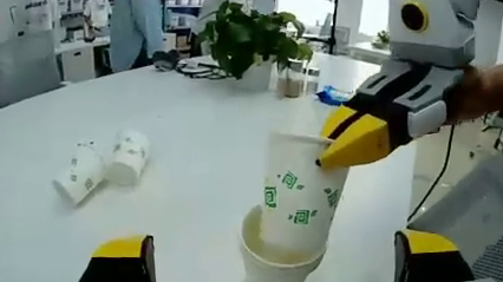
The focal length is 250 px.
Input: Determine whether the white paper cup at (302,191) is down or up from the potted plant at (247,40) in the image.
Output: down
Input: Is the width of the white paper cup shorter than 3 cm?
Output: no
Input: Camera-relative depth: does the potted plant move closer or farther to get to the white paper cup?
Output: closer
